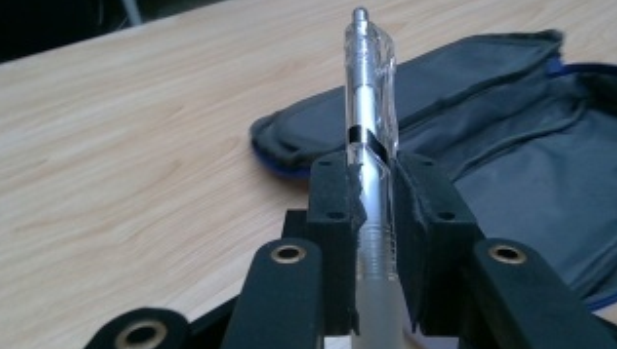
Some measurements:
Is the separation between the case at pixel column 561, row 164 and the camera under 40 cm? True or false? true
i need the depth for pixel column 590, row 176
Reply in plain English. Depth: 23.6 cm.
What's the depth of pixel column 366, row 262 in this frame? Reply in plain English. About 9.1 cm.
